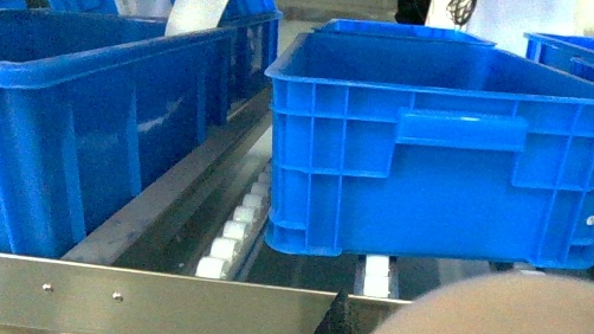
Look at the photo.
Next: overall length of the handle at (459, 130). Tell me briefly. I'd say 10.3 cm.
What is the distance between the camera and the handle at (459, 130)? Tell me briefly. Around 38.3 cm.
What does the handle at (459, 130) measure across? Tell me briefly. Around 2.8 cm, I'd say.
